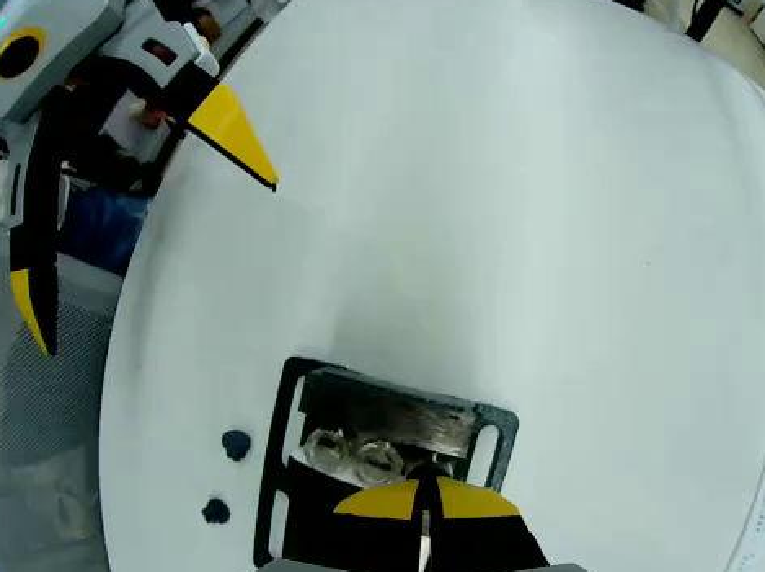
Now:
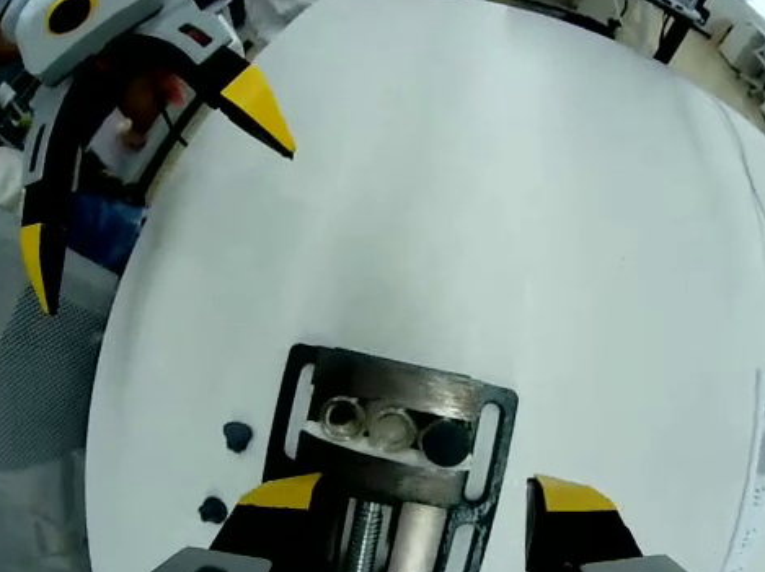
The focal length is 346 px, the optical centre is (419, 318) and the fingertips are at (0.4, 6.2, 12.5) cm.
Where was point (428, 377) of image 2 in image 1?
[417, 410]
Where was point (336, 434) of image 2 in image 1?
[322, 463]
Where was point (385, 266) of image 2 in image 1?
[384, 276]
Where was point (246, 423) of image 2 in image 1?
[244, 432]
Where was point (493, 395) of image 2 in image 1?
[493, 416]
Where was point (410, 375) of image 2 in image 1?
[399, 408]
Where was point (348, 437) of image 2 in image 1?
[333, 467]
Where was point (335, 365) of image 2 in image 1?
[323, 394]
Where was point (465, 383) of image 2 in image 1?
[456, 417]
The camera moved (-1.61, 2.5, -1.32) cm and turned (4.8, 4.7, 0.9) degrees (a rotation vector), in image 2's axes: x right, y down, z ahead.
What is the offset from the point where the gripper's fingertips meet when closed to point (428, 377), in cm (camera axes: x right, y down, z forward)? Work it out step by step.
In image 1: (417, 410)
Lens distortion: small
With the camera's turn undone = (417, 410) rotated by (-4.8, -4.7, -0.9) degrees = (390, 442)
Shift in y = 442 - 377 = 65 px
Pixels from centre = 442 - 318 = 124 px
Depth = (focal length · move down - pixels from centre · move ahead) / shift = (346 · 2.5 - 124 · (-1.32)) / 65 = (865 - (-163.68)) / 65 = 1028.68 / 65 = 15.8 cm
Right of the camera = (x - centre x) · depth / focal length = (428 - 419) · 15.8 / 346 = 0.4 cm
Down from the camera = (y - centre y) · depth / focal length = (377 - 318) · 15.8 / 346 = 2.7 cm
From the fingertips = (right, down, depth) - fingertips = (0.4, 2.7, 15.8) - (0.4, 6.2, 12.5) = (0.0, -3.5, 3.3) cm
Would closing now pinch that exact spot? no
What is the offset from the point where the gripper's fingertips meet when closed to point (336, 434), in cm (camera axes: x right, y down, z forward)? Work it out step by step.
In image 1: (322, 463)
Lens distortion: too large to triangulate
Depth ≈ 14.2 cm
Right of the camera ≈ -3.6 cm
Down from the camera ≈ 5.1 cm
From the fingertips = (right, down, depth) - fingertips = (-3.6, 5.1, 14.2) - (0.4, 6.2, 12.5) = (-4.0, -1.1, 1.7) cm
Would closing now pinch that exact spot? no
